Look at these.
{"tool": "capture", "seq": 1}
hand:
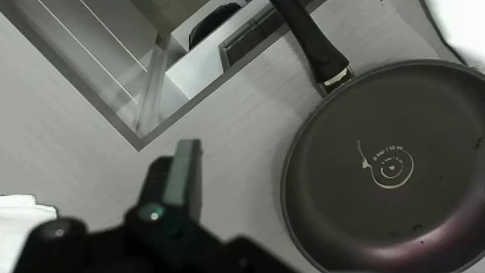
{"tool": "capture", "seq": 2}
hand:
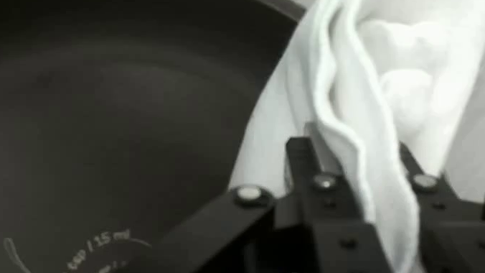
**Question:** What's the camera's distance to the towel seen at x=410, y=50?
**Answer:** I'd say 16.3 cm.

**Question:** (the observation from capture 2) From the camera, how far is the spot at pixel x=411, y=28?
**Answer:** Depth: 16.5 cm.

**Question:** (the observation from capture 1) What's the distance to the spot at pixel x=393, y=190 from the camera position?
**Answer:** It's 70.9 cm away.

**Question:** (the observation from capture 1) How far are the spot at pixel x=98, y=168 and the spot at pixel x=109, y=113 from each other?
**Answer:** They're about 7.1 cm apart.

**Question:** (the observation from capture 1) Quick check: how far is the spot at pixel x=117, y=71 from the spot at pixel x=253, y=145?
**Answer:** About 34.1 cm, straight-line.

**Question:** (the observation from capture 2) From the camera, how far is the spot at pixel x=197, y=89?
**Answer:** It's about 26.9 cm away.

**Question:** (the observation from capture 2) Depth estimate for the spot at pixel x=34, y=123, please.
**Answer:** Roughly 26.9 cm.

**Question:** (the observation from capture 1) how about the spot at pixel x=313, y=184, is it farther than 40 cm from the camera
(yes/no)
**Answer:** Yes

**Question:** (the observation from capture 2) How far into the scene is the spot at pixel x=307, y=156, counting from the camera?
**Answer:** It's roughly 14.9 cm from the lens.

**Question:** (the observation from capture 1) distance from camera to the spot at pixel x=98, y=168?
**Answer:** It's 67.8 cm away.

